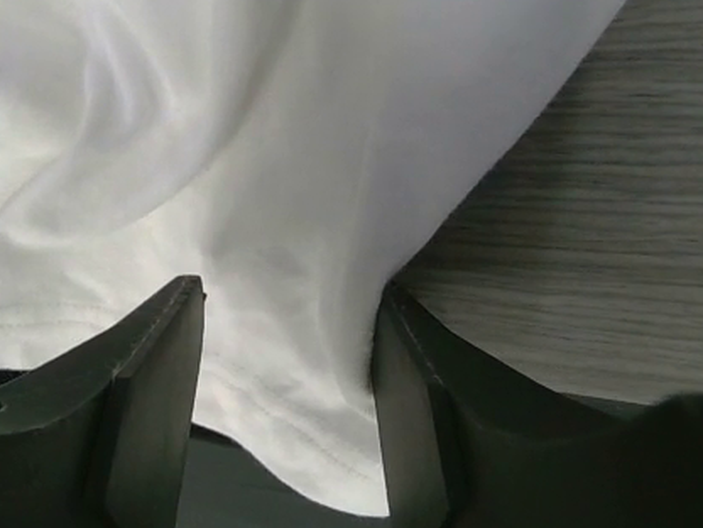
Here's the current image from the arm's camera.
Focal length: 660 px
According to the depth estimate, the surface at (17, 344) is 17.7 centimeters from the camera.
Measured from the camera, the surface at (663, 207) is 12.1 centimeters away.
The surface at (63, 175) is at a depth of 14.9 centimeters.
